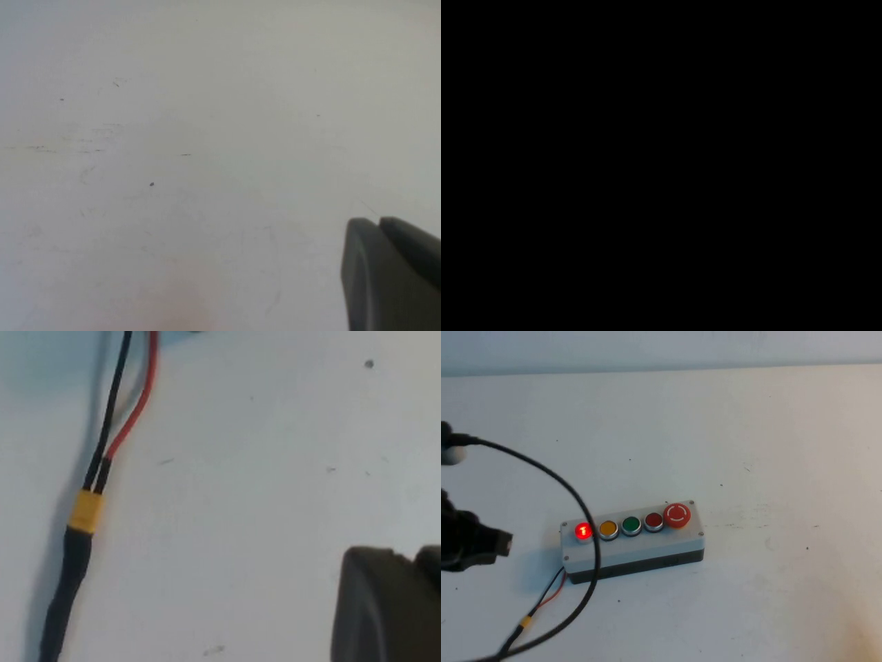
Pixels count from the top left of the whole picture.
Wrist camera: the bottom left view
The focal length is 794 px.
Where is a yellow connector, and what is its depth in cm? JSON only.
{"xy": [85, 510], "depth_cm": 31.1}
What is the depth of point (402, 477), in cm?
32.6
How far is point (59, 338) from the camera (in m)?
0.32
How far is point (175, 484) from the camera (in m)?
0.32
